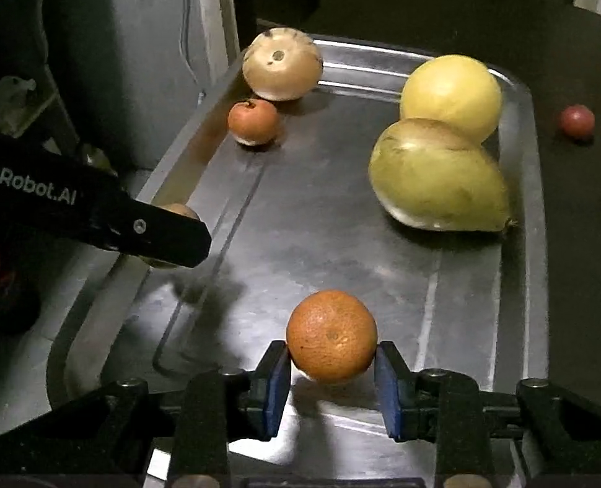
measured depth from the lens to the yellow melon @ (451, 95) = 22.3 centimetres
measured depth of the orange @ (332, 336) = 13.7 centimetres
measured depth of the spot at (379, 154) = 20.8 centimetres
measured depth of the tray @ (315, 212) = 24.1 centimetres
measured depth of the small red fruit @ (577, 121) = 25.7 centimetres
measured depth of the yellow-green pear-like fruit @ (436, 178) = 19.3 centimetres
